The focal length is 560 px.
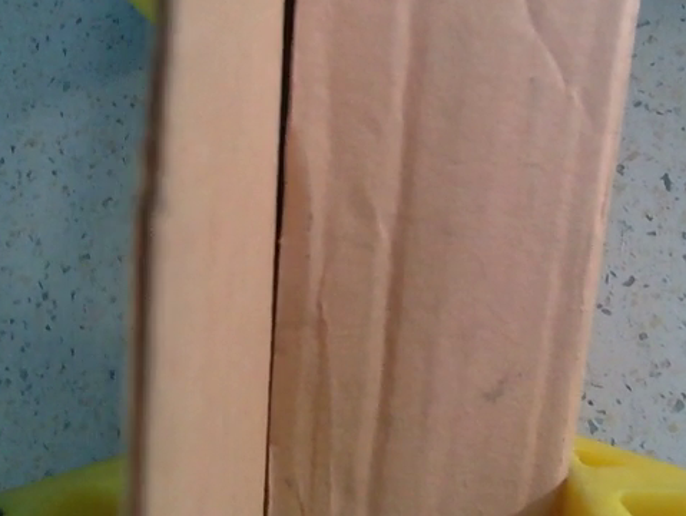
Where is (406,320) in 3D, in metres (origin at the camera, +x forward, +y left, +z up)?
(0.066, -0.008, -0.007)

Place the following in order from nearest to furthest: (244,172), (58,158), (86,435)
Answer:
(244,172)
(86,435)
(58,158)

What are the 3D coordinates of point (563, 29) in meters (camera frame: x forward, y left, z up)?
(0.061, -0.025, 0.026)

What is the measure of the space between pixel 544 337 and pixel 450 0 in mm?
40

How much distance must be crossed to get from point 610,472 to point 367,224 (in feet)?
0.153

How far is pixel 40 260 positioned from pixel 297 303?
0.184 meters

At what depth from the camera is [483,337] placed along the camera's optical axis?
0.066 meters

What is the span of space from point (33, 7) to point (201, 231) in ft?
0.787

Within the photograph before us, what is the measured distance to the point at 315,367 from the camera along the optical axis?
0.067 m

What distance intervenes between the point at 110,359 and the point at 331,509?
0.509ft

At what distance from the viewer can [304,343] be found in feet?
0.220

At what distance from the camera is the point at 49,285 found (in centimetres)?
21.3

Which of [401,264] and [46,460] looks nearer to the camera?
[401,264]

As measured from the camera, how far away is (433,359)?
6.7cm

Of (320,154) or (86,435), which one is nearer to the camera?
(320,154)

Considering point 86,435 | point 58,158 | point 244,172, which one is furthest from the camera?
point 58,158

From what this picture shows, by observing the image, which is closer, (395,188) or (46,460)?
(395,188)

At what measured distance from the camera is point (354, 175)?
0.064 metres

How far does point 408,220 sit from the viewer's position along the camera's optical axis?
6.5 cm

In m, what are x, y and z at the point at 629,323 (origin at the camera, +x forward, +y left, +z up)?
(0.165, -0.088, -0.020)

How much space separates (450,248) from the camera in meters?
0.065

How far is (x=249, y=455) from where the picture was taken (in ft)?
0.211
